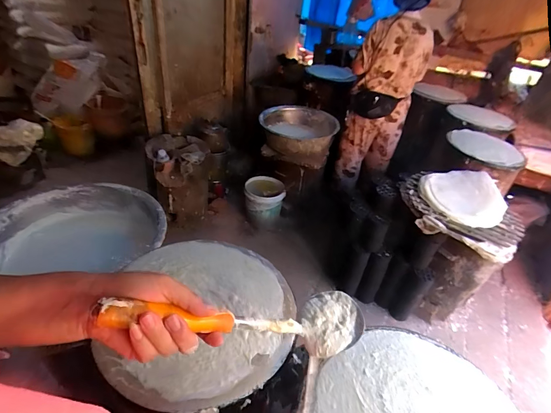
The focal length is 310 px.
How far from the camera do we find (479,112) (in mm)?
1958

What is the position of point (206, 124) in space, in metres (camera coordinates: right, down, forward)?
(-0.462, -0.548, 2.111)

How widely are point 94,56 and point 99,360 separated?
2.565m

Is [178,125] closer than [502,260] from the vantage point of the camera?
No

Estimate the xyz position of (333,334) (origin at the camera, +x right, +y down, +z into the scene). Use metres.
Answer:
(0.084, 0.186, 0.456)

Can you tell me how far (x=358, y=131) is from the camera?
200.4 cm

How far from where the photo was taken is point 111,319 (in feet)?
0.870

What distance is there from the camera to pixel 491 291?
1.925 meters

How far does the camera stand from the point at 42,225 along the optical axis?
1101 mm

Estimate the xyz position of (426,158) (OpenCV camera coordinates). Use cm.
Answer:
(104.5, -33.3, 218.5)

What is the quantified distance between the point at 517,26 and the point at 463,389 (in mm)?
2594

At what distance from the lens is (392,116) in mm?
1881

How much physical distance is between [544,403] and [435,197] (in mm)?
1037

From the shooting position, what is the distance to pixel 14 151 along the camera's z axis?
2057 mm

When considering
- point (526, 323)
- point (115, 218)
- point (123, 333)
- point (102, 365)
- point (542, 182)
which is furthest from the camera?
point (542, 182)

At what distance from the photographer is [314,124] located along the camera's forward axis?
2.278 metres

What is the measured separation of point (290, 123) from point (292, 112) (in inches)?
3.75

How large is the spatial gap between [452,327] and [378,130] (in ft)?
3.887

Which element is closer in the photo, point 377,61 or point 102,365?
point 102,365

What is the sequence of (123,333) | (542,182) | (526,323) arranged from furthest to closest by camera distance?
(542,182), (526,323), (123,333)

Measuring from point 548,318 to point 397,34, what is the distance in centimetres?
181.5

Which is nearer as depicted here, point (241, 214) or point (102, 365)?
point (102, 365)

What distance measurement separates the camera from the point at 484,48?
2.304 meters
